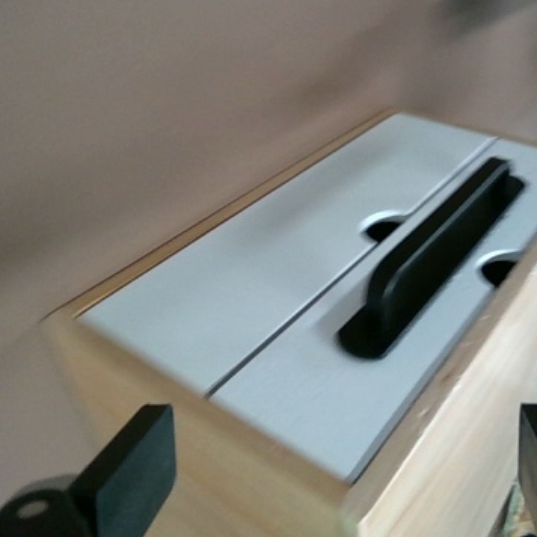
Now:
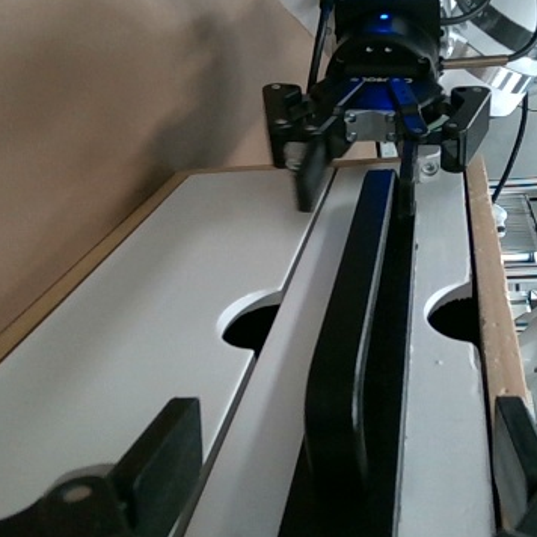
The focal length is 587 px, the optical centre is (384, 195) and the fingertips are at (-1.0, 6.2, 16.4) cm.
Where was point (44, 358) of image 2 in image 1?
[270, 210]
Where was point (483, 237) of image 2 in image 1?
out of view
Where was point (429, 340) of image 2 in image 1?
[471, 276]
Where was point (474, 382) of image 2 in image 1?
[478, 304]
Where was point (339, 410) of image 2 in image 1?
[382, 284]
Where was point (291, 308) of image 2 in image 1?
[408, 228]
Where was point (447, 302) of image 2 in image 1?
[501, 260]
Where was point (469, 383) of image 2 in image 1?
[475, 304]
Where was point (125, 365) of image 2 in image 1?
[308, 228]
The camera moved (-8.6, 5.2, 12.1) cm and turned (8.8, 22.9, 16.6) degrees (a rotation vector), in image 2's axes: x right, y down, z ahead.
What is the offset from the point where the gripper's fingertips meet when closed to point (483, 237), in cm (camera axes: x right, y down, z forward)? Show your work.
Same point in image 1: out of view, so can't triangulate
Estimated depth ≈ 29.1 cm
Right of the camera = (x − centre x) × depth / focal length = (483 − 384) × 29.1 / 587 = 4.9 cm
Down from the camera = (y − centre y) × depth / focal length = (237 − 195) × 29.1 / 587 = 2.1 cm
From the fingertips = (right, down, depth) − fingertips = (4.9, 2.1, 29.1) − (-1.0, 6.2, 16.4) = (5.9, -4.1, 12.7) cm
Would closing now pinch that exact spot? no
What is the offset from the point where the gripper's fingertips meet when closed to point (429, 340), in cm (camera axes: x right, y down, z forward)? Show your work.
Same point in image 1: (471, 276)
Lens distortion: small
Corrected for the turn = (471, 276) rotated by (-8.8, -22.9, -16.6) degrees = (269, 377)
Parallax in x = 269 − 429 = -160 px
Pixels from centre = 269 − 384 = -115 px
Depth = (focal length × move right − pixels from centre × move ahead) / parallax = (587 × (-8.6) − (-115) × 12.1) / (-160) = (-5048.2 − (-1391.5)) / (-160) = -3656.7 / (-160) = 22.9 cm
Right of the camera = (x − centre x) × depth / focal length = (429 − 384) × 22.9 / 587 = 1.8 cm
Down from the camera = (y − centre y) × depth / focal length = (340 − 195) × 22.9 / 587 = 5.7 cm
From the fingertips = (right, down, depth) − fingertips = (1.8, 5.7, 22.9) − (-1.0, 6.2, 16.4) = (2.8, -0.5, 6.5) cm
Would closing now pinch that exact spot? no
